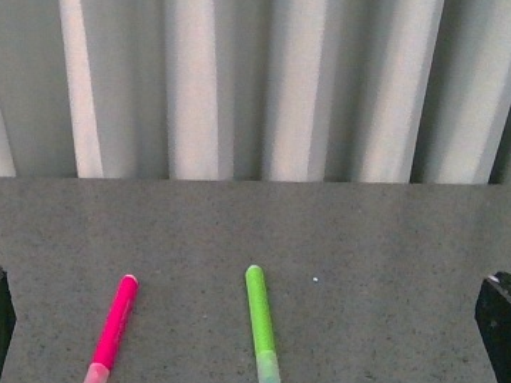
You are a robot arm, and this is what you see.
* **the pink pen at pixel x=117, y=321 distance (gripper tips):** 37cm
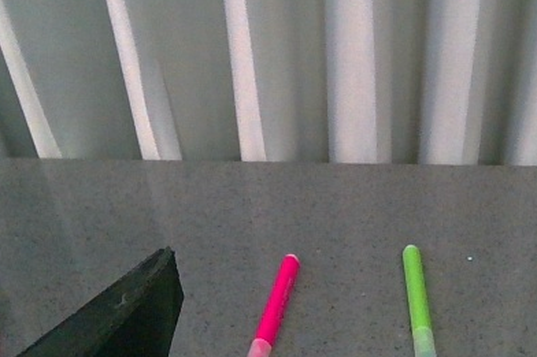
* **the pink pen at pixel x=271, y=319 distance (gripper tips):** 36cm
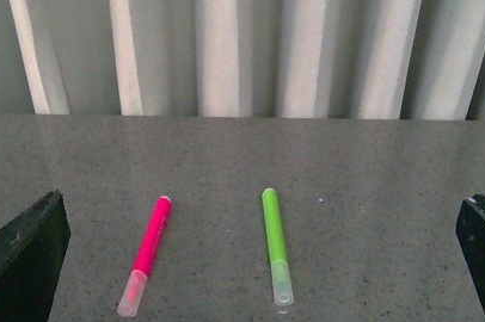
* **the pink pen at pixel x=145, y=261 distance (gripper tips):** 35cm
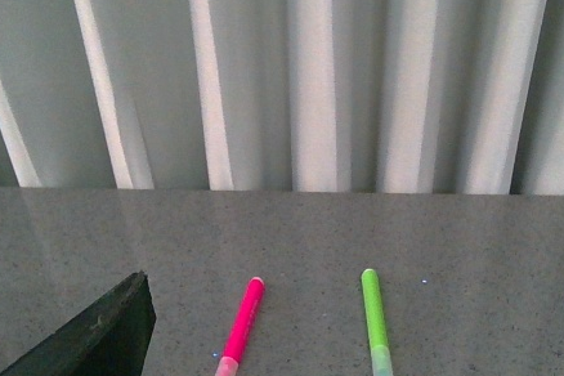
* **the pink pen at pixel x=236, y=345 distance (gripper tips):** 35cm
